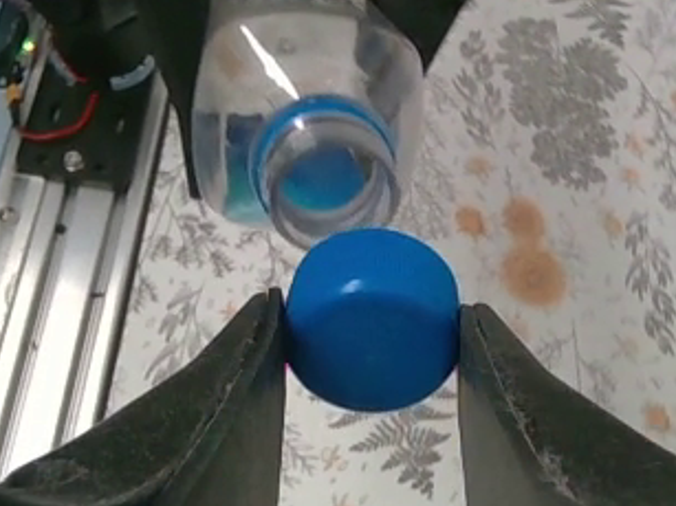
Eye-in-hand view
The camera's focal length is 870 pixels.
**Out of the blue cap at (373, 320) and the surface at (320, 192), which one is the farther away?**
surface at (320, 192)

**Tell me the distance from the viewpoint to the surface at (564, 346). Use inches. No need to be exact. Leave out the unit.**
22

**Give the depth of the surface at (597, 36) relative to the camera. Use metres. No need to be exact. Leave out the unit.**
0.68

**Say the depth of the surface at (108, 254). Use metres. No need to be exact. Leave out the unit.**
0.54

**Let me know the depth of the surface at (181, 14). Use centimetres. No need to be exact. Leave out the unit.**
23

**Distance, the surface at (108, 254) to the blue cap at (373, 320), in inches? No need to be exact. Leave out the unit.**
17

